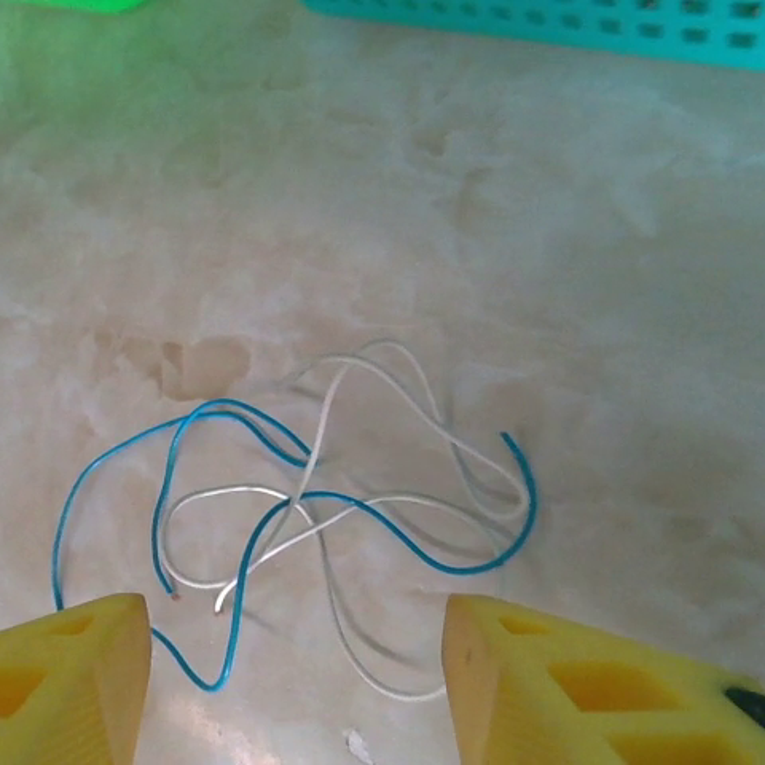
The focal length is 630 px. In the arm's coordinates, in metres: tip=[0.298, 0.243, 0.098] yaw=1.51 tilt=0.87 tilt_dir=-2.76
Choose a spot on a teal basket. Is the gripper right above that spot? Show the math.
Teal basket: pixel (745, 35)
Spot straight below the gripper: (443, 610)
Gap right in the picture ≈ 0.090 m
Gap up in the picture ≈ 0.133 m
Picture right, in the arm's axes = (cos(yaw), sin(yaw)) = (cos(1.51), sin(1.51)) = (0.061, 0.998)
Picture up, in the arm's axes = (-sin(yaw), cos(yaw)) = (-0.998, 0.061)
Move = gap right · picture right + gap up · picture up = 0.090 · (0.061, 0.998) + 0.133 · (-0.998, 0.061) = (-0.127, 0.098) m
Goal = tip + move = (0.298, 0.243) + (-0.127, 0.098) = (0.171, 0.341) m
Distance to move = √((-0.127)² + 0.098²) = 0.160 m
Lined up (within 0.02 m)? 0.160 ≥ 0.02, so no
